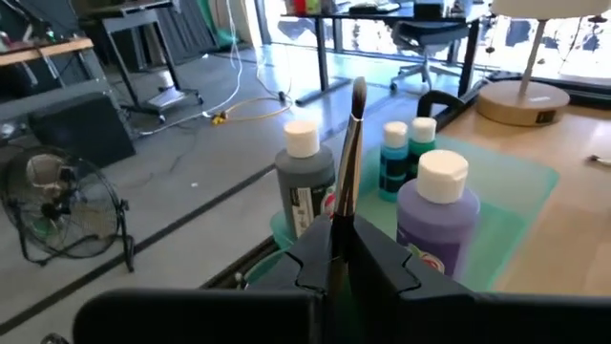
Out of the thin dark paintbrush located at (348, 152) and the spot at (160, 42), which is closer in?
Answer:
The thin dark paintbrush located at (348, 152)
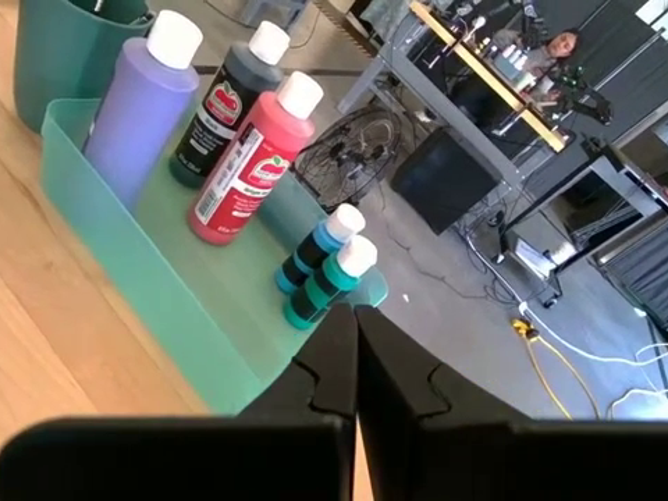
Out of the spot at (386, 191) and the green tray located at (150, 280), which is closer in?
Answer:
The green tray located at (150, 280)
